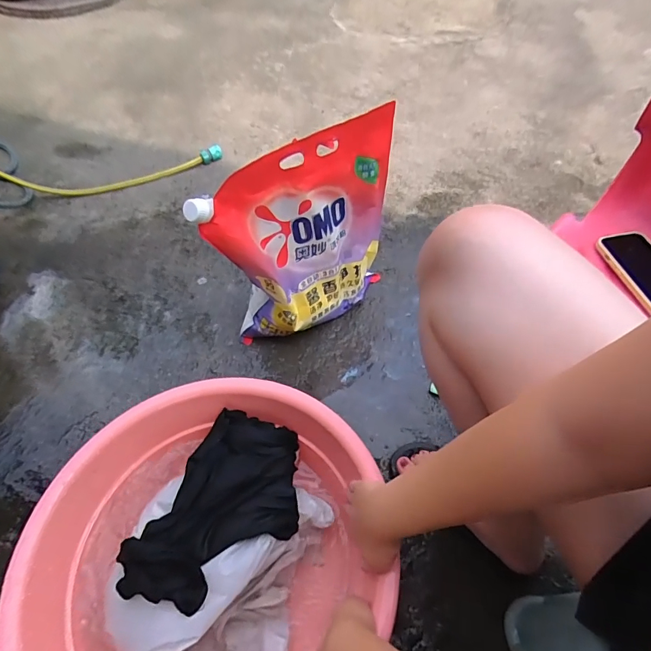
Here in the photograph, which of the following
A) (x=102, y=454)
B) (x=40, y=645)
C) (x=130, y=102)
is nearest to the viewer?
(x=40, y=645)

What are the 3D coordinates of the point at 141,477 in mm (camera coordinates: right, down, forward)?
(-272, 224, 614)

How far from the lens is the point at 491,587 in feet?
1.913

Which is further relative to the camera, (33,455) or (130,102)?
(130,102)

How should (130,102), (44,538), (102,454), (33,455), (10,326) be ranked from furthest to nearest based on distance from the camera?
(130,102) > (10,326) > (33,455) > (102,454) > (44,538)

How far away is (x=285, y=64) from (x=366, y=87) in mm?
280

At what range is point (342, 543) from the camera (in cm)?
59.7

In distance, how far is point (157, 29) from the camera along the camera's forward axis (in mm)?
1392

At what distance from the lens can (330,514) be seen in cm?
59.0

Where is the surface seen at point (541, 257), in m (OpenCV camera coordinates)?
(0.198, -0.062, 0.379)

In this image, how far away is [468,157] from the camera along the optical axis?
111.2 centimetres

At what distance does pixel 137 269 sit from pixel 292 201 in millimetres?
451

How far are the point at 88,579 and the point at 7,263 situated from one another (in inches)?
26.11

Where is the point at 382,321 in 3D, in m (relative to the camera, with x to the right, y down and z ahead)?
(0.116, -0.007, 0.851)

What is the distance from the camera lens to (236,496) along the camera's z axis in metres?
0.550

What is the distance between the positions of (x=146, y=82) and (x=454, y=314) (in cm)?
124.8

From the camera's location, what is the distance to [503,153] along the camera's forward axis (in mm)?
1123

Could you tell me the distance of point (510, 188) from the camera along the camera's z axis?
105.7cm

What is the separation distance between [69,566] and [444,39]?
1785 mm

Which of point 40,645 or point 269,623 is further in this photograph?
point 269,623

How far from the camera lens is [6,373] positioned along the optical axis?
0.752m

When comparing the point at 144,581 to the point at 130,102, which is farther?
the point at 130,102

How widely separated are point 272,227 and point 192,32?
110.6 cm
